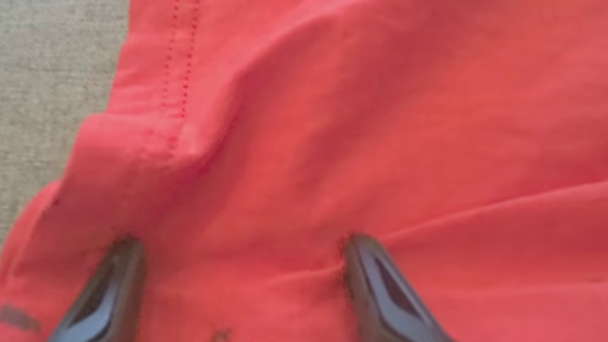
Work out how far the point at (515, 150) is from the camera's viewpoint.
11.0 centimeters

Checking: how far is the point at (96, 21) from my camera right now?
12.3 centimeters

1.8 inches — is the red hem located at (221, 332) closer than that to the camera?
No

